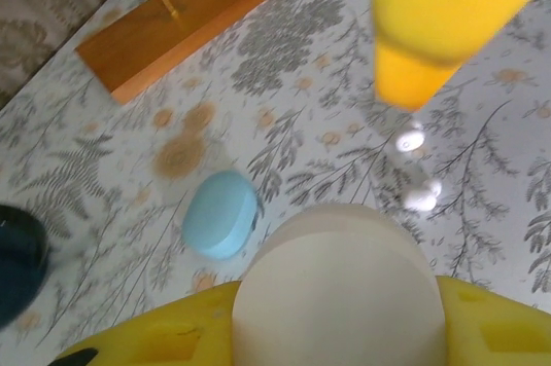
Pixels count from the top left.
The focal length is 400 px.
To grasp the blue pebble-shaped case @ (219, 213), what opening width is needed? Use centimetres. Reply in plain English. The span of the blue pebble-shaped case @ (219, 213) from edge to edge is 4.4 centimetres.
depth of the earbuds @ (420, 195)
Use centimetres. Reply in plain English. The camera is separated from the earbuds @ (420, 195) by 24.6 centimetres.
